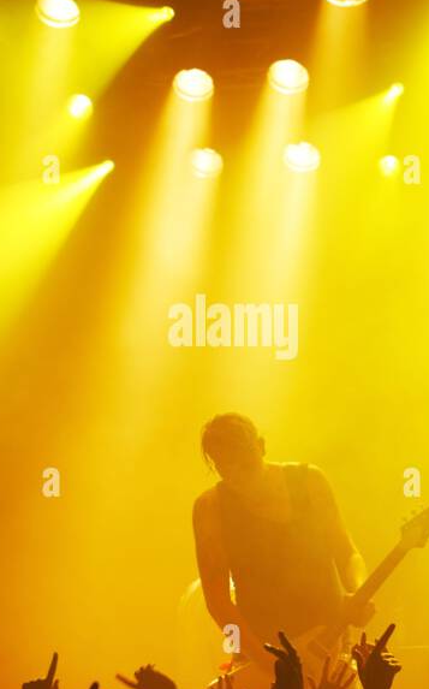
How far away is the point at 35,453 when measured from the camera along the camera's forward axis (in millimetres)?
10952

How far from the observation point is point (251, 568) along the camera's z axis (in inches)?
263

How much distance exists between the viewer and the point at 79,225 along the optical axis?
10929 millimetres

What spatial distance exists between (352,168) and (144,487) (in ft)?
10.2

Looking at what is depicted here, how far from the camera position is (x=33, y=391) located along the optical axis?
36.2 feet

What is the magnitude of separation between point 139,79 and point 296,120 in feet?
4.98

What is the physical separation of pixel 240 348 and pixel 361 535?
6.21ft

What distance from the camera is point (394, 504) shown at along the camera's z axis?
37.2 ft

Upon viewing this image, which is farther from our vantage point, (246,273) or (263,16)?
(246,273)

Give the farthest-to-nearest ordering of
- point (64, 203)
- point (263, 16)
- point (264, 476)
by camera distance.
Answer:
point (64, 203)
point (263, 16)
point (264, 476)

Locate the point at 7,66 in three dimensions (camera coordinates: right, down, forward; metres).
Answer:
(-1.36, -1.83, 9.14)

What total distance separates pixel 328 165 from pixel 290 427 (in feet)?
7.36

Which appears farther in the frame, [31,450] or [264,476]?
[31,450]

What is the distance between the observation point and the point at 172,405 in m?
11.6

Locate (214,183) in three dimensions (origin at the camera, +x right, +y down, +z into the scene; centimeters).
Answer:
(0, -128, 1099)

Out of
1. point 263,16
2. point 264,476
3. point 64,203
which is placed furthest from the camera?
point 64,203

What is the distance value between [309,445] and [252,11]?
13.3 feet

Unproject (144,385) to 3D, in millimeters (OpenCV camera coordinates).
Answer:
(-580, 342, 11457)

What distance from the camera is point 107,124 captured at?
10.3 m

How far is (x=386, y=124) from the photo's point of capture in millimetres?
10536

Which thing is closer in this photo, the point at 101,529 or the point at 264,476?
the point at 264,476

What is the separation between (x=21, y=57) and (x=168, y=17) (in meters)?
1.13

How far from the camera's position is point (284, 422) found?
1162 cm
